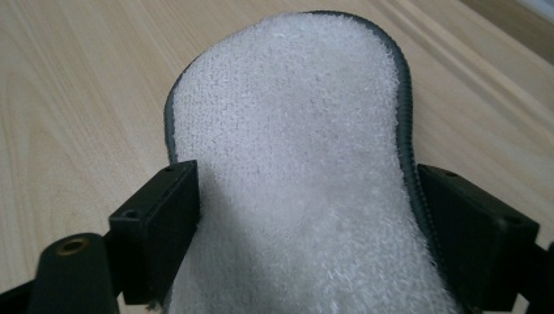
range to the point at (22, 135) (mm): 137
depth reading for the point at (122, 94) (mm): 139
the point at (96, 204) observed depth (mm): 120
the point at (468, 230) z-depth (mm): 69
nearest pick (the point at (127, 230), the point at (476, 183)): point at (127, 230)
